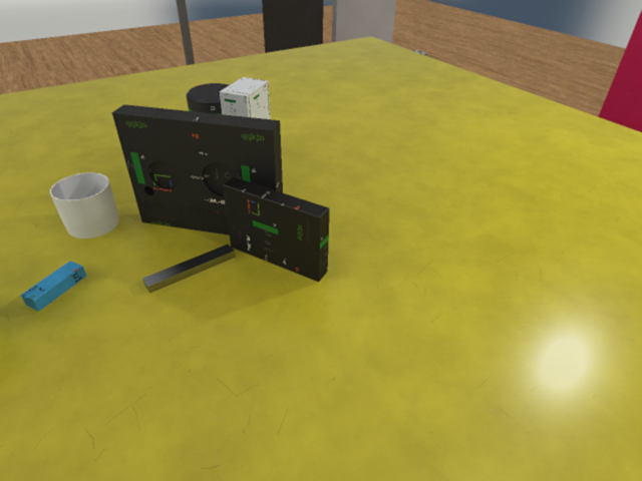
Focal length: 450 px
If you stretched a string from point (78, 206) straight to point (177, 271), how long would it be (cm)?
14
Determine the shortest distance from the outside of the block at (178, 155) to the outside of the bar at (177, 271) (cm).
3
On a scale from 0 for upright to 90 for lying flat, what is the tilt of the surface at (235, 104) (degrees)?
0
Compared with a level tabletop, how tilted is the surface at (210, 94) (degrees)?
1
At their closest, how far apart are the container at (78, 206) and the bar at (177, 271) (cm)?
12
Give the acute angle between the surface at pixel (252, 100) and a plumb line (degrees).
0
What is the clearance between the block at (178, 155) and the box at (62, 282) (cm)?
10
